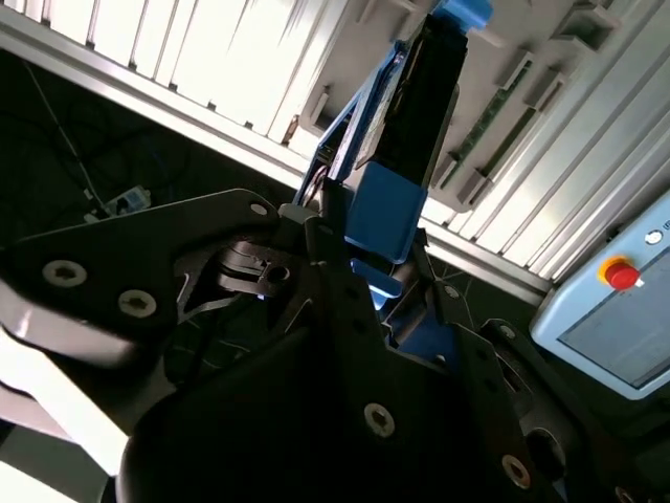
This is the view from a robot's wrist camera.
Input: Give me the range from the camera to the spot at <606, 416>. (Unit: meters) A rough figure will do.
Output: Somewhere near 1.82 meters.
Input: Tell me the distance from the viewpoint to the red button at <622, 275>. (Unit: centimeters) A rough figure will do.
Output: Close to 44 centimeters.
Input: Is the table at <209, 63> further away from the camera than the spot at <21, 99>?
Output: No.
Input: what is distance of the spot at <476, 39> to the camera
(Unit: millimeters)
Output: Depth: 372 millimeters.
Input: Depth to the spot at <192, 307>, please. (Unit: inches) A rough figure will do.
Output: I'd say 4 inches.
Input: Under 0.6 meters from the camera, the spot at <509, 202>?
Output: Yes.
